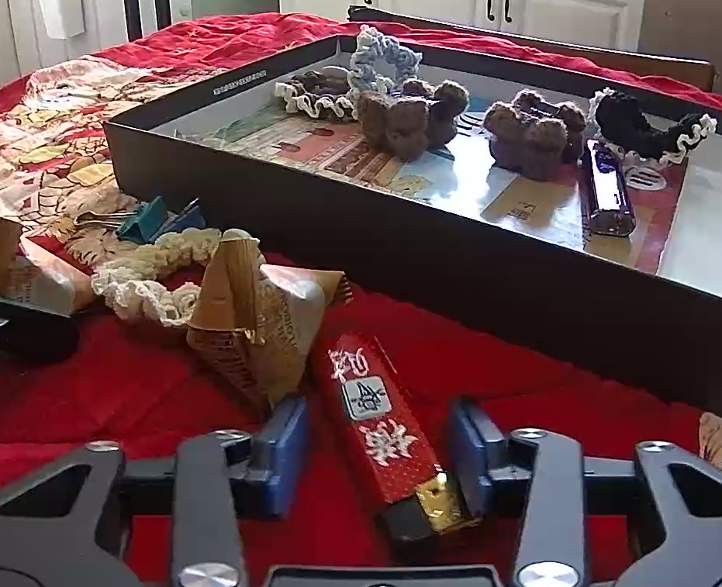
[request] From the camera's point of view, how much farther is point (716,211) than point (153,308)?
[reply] 7.1 cm
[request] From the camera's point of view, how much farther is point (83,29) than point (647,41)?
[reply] 135.9 cm
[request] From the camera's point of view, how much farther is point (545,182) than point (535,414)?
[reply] 11.1 cm
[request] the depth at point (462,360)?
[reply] 18.7 cm
